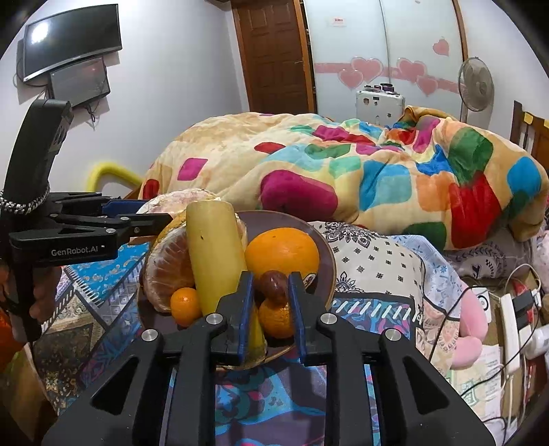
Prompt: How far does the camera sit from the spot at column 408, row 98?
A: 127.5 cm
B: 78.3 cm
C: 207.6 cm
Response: A: 127.5 cm

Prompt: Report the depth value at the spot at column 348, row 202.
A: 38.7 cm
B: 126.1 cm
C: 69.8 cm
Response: A: 38.7 cm

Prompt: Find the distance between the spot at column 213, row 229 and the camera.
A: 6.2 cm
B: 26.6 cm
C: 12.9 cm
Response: C: 12.9 cm

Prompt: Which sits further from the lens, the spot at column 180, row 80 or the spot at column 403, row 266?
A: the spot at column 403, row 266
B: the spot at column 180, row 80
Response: B: the spot at column 180, row 80

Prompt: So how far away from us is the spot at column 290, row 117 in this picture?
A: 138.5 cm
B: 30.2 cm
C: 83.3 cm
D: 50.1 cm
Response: C: 83.3 cm

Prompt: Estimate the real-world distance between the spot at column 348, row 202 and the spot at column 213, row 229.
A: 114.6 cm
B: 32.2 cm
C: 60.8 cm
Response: B: 32.2 cm

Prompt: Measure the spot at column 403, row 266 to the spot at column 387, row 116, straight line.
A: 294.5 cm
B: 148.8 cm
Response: B: 148.8 cm

